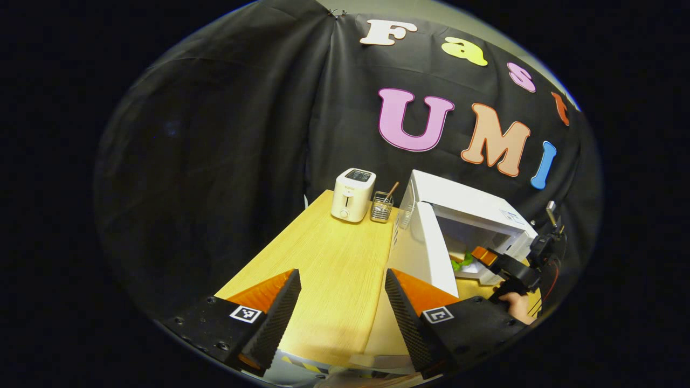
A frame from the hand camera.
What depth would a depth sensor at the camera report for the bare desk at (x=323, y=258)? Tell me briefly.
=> Depth: 435 millimeters.
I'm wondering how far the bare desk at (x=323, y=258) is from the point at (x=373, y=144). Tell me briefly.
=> Roughly 589 millimeters.
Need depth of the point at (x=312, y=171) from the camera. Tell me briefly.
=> About 834 millimeters.
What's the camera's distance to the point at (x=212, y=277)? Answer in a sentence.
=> It's roughly 454 millimeters from the lens.
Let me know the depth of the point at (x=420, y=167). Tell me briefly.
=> Somewhere near 706 millimeters.
